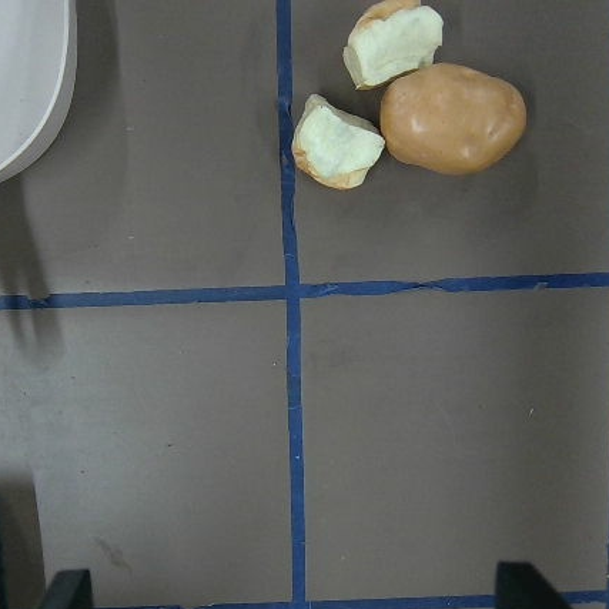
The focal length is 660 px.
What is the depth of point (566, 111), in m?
0.461
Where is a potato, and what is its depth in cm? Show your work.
Position in the image: (451, 117)
Opposite edges: (381, 119), (525, 119)
Span in the image = 525 - 381 = 144 px
Real span ≈ 9.2 cm
Depth = focal length · real span / span in the image = 660 · 9.2 / 144 = 42.2 cm
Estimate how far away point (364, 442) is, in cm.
48.8
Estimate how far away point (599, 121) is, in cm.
46.1
